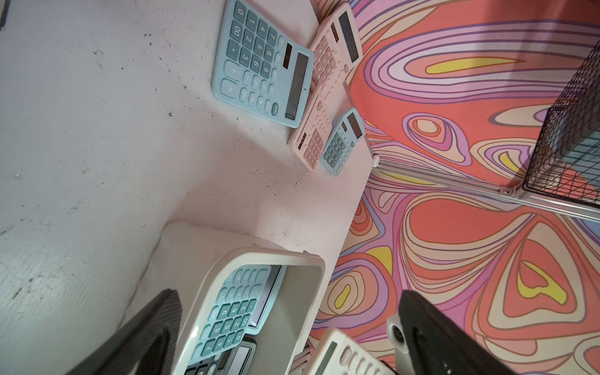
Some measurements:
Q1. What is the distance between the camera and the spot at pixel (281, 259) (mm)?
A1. 229 mm

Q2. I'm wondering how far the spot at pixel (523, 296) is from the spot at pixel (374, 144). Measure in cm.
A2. 58.8 cm

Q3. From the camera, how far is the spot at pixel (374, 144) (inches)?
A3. 31.5 in

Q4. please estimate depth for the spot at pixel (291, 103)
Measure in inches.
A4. 13.5 in

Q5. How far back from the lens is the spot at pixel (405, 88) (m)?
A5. 0.506 m

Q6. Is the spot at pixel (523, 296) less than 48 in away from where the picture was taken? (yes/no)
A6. Yes

